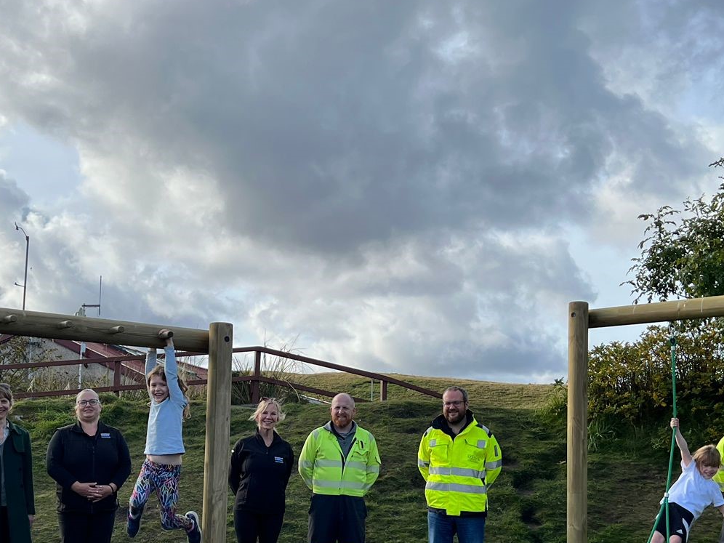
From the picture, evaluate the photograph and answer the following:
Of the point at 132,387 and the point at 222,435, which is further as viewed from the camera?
the point at 132,387

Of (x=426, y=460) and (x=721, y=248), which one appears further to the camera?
(x=721, y=248)

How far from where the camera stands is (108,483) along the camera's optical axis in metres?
7.58

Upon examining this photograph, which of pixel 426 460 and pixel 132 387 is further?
pixel 132 387

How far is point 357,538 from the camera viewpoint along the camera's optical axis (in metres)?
7.88

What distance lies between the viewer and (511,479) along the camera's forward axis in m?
13.1

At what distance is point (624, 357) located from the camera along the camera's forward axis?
1435cm

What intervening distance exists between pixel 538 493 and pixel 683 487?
4.69 m

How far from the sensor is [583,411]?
8.08m

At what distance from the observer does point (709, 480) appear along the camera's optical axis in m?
8.25

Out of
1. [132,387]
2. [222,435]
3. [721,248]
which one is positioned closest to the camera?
[222,435]

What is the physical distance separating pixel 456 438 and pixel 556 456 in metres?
6.40

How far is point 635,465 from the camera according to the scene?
13.3 metres

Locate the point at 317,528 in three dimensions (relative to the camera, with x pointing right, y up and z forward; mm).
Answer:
(-348, -2005, 7804)

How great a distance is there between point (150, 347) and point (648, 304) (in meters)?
3.84

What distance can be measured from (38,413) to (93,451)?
8.17 metres

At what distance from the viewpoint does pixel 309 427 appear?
14462mm

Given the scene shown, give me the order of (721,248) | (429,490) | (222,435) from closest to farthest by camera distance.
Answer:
(222,435), (429,490), (721,248)

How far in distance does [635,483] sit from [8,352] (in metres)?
15.0

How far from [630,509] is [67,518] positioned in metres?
7.19

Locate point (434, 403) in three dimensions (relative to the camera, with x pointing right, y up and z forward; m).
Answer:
(1.16, -2.12, 16.30)

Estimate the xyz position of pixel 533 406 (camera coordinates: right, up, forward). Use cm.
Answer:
(298, -236, 1766)

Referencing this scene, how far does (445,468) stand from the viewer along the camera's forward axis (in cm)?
792
